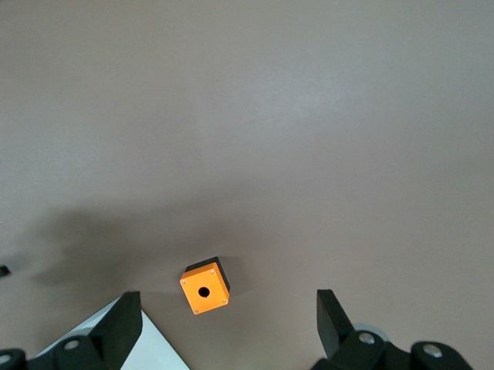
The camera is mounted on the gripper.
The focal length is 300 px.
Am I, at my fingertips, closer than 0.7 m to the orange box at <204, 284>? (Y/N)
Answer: Y.
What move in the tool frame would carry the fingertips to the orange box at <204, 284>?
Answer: Left by 0.069 m, down by 0.174 m, forward by 0.387 m.
